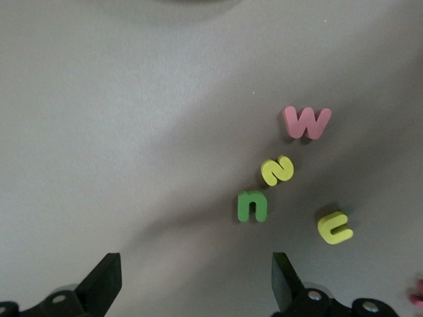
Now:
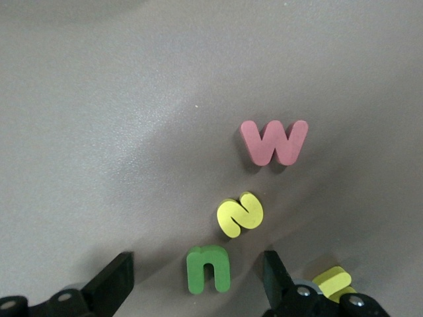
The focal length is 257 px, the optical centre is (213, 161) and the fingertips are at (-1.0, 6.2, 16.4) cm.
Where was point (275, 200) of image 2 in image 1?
[302, 162]
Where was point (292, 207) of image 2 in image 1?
[313, 168]
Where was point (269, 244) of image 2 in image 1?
[294, 192]
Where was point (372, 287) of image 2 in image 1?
[362, 228]
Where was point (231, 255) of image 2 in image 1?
[268, 198]
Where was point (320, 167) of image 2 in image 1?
[336, 142]
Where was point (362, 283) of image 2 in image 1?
[354, 224]
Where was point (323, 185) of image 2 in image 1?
[336, 155]
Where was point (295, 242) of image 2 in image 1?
[312, 192]
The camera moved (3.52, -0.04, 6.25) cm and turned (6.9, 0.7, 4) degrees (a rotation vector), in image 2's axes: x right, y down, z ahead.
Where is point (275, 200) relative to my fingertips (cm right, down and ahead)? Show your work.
Match in image 1: (302, 162)
Lens distortion: small
Without the rotation = (302, 162) rotated by (-6.9, -0.7, -4) degrees = (300, 187)
Disparity in x = 300 − 275 = 25 px
Pixels from centre = 300 − 213 = 87 px
Depth = (focal length × move right − pixels from centre × move ahead) ÷ disparity = (257 × 3.52 − 87 × 6.25) ÷ 25 = (904.64 − 543.75) ÷ 25 = 360.89 ÷ 25 = 14.4 cm
Right of the camera = (x − centre x) × depth ÷ focal length = (275 − 213) × 14.4 ÷ 257 = 3.5 cm
Down from the camera = (y − centre y) × depth ÷ focal length = (200 − 161) × 14.4 ÷ 257 = 2.2 cm
From the fingertips = (right, down, depth) − fingertips = (3.5, 2.2, 14.4) − (-1.0, 6.2, 16.4) = (4.5, -4.0, -2.0) cm
If I closed now, would that point be between the fingertips? no
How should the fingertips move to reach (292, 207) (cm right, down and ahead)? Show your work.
Match in image 1: (313, 168)
Lens distortion: small
Without the rotation = (313, 168) rotated by (-6.9, -0.7, -4) degrees = (312, 192)
Disparity in x = 312 − 292 = 20 px
Pixels from centre = 312 − 213 = 99 px
Depth = (focal length × move right − pixels from centre × move ahead) ÷ disparity = (257 × 3.52 − 99 × 6.25) ÷ 20 = (904.64 − 618.75) ÷ 20 = 285.89 ÷ 20 = 14.3 cm
Right of the camera = (x − centre x) × depth ÷ focal length = (292 − 213) × 14.3 ÷ 257 = 4.4 cm
Down from the camera = (y − centre y) × depth ÷ focal length = (207 − 161) × 14.3 ÷ 257 = 2.6 cm
From the fingertips = (right, down, depth) − fingertips = (4.4, 2.6, 14.3) − (-1.0, 6.2, 16.4) = (5.4, -3.6, -2.1) cm
If I closed now, would that point be between the fingertips? no
